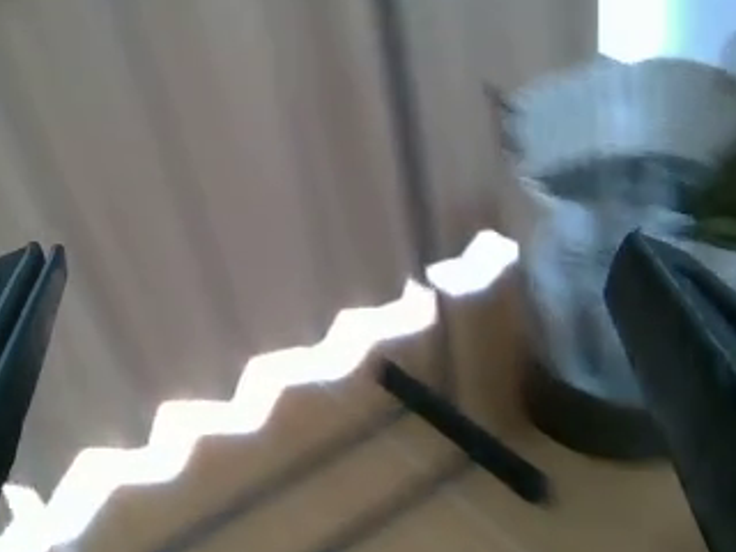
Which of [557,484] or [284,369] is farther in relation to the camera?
[284,369]

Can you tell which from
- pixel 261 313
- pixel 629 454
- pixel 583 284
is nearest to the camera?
pixel 583 284

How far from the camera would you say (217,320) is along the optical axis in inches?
49.40

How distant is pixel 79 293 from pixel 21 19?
1.291 ft

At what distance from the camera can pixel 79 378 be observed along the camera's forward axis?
1.148 meters

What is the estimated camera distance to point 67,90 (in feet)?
3.260

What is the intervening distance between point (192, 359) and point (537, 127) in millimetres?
671

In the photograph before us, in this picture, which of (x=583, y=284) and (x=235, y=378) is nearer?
(x=583, y=284)

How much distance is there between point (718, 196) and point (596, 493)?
0.495 m

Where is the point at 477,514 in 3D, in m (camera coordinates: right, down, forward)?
(0.156, 0.346, 1.104)

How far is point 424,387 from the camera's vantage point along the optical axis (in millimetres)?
1294

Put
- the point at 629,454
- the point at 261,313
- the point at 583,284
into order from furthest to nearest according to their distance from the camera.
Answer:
the point at 261,313 → the point at 629,454 → the point at 583,284

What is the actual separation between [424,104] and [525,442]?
60.8 cm

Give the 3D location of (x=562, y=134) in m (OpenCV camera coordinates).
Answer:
(0.304, -0.225, 1.240)

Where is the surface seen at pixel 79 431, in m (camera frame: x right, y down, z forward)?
(-0.477, 0.256, 1.187)

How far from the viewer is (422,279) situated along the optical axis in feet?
4.928

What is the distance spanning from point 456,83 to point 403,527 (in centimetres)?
77.9

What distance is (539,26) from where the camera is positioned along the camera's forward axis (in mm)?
1459

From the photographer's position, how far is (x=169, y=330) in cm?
121.4

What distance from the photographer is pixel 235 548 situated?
1109 mm

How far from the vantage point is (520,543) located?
1.053 meters

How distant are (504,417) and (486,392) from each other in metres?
0.069

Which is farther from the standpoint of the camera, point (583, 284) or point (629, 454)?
point (629, 454)
